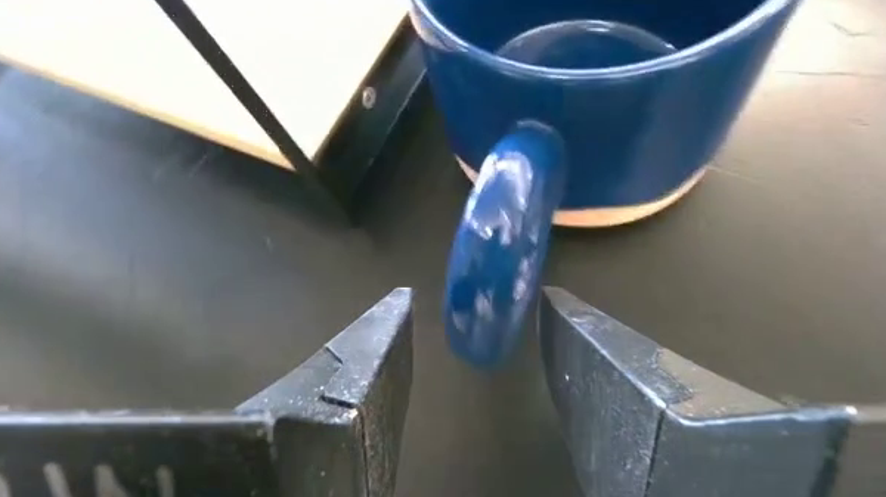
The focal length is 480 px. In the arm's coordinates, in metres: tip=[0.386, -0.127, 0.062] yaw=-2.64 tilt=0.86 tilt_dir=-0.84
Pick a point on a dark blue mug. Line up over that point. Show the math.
Dark blue mug: pixel (607, 73)
Where the gripper would land: (488, 316)
Gap right in the image ≈ 0.033 m
Gap up in the image ≈ 0.049 m
Image right, in the arm's axes = (cos(yaw), sin(yaw)) = (cos(-2.64), sin(-2.64)) = (-0.877, -0.481)
Image up, in the arm's axes = (-sin(yaw), cos(yaw)) = (0.481, -0.877)
Move = gap right * image right + gap up * image up = 0.033 * (-0.877, -0.481) + 0.049 * (0.481, -0.877) = (-0.005, -0.059) m
Target = tip + move = (0.386, -0.127) + (-0.005, -0.059) = (0.381, -0.186) m
Distance to move = sqrt((-0.005)^2 + (-0.059)^2) = 0.059 m
Lined up before the move (within 0.02 m)? 0.059 >= 0.02, so no
